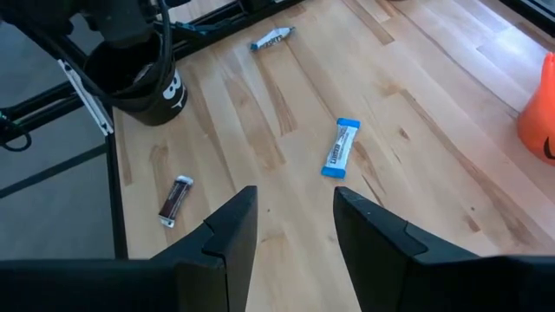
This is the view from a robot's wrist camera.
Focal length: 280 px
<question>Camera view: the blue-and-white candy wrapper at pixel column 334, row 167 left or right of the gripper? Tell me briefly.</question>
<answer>Looks like right.</answer>
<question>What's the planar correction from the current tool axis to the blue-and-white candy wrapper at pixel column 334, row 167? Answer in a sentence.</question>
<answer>You'd move 7.2 cm to the right and 10.0 cm down.</answer>
